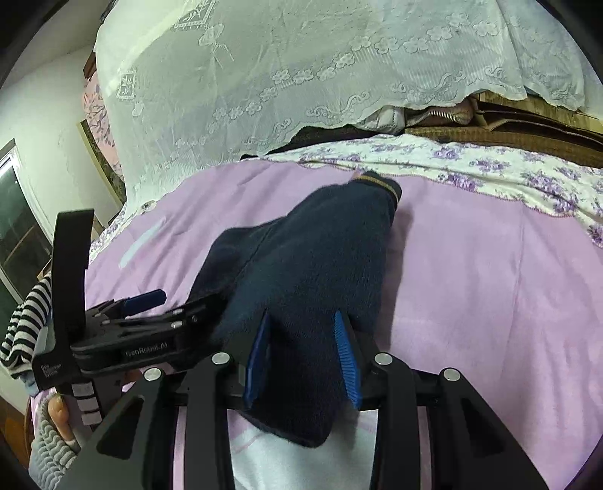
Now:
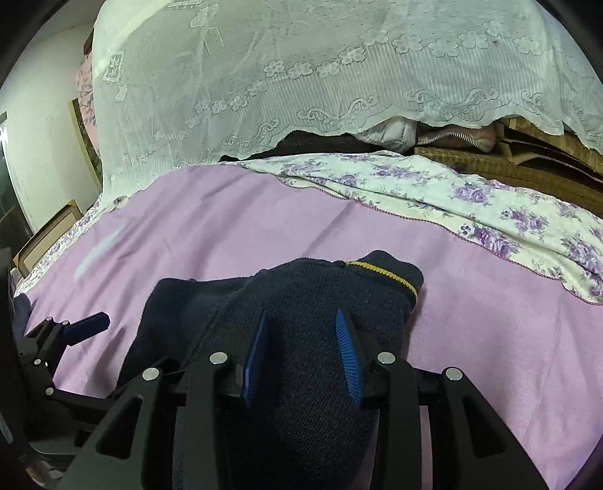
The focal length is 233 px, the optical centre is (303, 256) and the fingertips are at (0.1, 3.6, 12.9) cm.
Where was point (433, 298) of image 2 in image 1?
[419, 219]
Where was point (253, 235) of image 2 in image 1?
[286, 202]
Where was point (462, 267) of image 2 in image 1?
[439, 199]
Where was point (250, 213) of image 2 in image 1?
[280, 189]
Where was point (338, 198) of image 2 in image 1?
[347, 170]
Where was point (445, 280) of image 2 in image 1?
[427, 209]
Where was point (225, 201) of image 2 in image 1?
[257, 184]
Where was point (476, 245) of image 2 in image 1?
[449, 185]
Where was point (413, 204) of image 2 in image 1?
[402, 166]
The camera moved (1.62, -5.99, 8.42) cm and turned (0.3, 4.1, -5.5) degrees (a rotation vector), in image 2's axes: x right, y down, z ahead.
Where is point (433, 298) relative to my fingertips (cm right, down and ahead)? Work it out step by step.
In image 1: (419, 219)
Lens distortion: too large to triangulate
Depth by eye ≈ 15.4 cm
Right of the camera ≈ 9.8 cm
Down from the camera ≈ 3.1 cm
From the fingertips = (right, down, depth) − fingertips = (9.8, 3.1, 15.4) − (0.1, 3.6, 12.9) = (9.7, -0.5, 2.5) cm
Between the fingers? no
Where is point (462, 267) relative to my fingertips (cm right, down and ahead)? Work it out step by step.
In image 1: (439, 199)
Lens distortion: too large to triangulate
Depth by eye ≈ 16.0 cm
Right of the camera ≈ 13.2 cm
Down from the camera ≈ 0.9 cm
From the fingertips = (right, down, depth) − fingertips = (13.2, 0.9, 16.0) − (0.1, 3.6, 12.9) = (13.1, -2.7, 3.1) cm
Between the fingers? no
